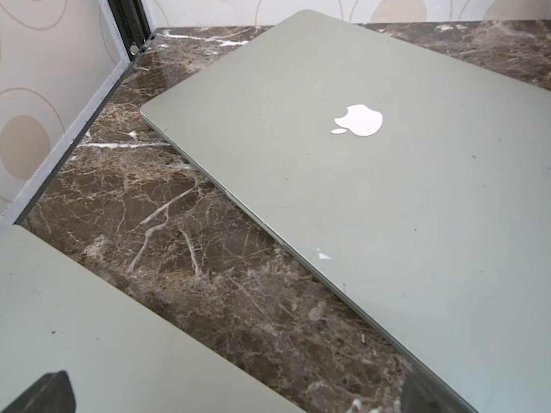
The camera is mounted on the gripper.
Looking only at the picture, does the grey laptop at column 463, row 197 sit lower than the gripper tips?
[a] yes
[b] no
[b] no
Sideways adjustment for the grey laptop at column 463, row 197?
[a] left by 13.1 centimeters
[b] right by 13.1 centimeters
[b] right by 13.1 centimeters
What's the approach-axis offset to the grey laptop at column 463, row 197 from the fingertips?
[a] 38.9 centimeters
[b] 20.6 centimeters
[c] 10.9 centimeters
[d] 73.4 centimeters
[c] 10.9 centimeters
